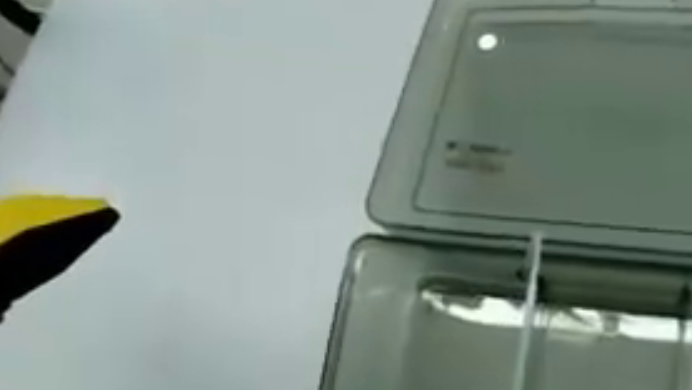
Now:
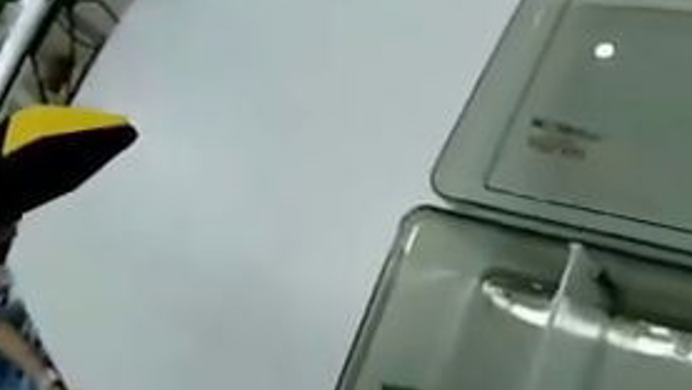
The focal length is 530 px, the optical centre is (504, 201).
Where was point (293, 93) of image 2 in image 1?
[210, 134]
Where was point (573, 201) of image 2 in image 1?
[494, 212]
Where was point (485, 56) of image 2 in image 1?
[392, 80]
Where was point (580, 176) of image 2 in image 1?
[498, 188]
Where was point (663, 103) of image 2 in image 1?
[563, 113]
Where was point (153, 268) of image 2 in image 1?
[99, 324]
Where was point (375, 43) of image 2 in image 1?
[284, 77]
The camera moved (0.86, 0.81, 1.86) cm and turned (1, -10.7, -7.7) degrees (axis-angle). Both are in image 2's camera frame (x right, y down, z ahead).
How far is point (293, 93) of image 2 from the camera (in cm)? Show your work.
In image 1: (210, 134)
Lens distortion: too large to triangulate
Estimated depth ~ 27.4 cm
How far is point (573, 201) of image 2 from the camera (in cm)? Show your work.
In image 1: (494, 212)
Lens distortion: small
With the camera's turn undone = (494, 212) rotated by (-1, 10.7, 7.7) degrees = (591, 227)
Parallax in y = 227 - 201 = 26 px
Pixels from centre = 227 - 201 = 26 px
Depth = (focal length * move down - pixels from centre * move ahead) / parallax = (530 * 0.81 - 26 * 1.86) / 26 = (429.3 - 48.36) / 26 = 380.94 / 26 = 14.7 cm
